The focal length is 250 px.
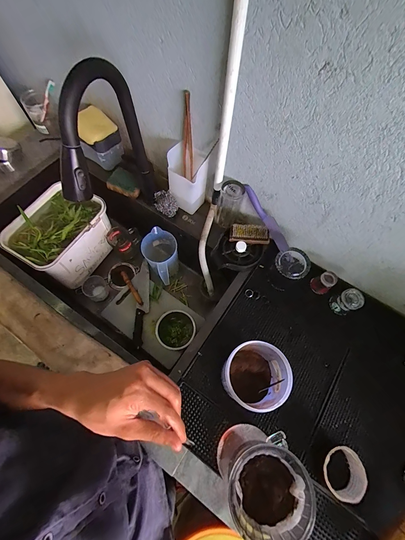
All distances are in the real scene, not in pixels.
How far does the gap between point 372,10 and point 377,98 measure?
0.097m

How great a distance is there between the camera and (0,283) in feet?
2.066

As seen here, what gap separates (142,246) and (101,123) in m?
0.363

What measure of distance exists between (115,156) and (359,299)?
31.00 inches

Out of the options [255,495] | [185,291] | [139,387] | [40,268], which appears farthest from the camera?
[185,291]

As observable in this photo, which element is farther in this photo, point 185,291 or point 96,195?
point 185,291

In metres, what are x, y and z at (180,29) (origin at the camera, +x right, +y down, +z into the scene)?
(-0.039, -0.418, 0.438)

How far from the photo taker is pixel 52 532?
251mm

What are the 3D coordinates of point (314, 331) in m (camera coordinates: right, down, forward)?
(0.281, 0.153, 0.631)

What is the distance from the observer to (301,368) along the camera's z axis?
599 millimetres

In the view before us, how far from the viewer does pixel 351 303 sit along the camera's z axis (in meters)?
0.606

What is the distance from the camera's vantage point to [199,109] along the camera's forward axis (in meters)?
0.549

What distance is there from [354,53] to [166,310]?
2.341ft

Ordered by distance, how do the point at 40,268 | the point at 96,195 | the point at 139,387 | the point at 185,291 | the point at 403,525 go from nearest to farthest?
the point at 139,387 < the point at 403,525 < the point at 40,268 < the point at 96,195 < the point at 185,291

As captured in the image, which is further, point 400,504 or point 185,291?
point 185,291

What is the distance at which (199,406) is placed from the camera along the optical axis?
560mm

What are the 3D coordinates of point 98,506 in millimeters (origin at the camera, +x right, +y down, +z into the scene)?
(-129, 295, 314)

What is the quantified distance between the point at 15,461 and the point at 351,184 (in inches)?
25.45

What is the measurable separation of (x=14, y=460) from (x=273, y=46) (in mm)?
642

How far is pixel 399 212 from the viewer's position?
45.7 centimetres

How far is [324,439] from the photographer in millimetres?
531

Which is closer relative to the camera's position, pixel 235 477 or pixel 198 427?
pixel 235 477

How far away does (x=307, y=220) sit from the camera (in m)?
0.600
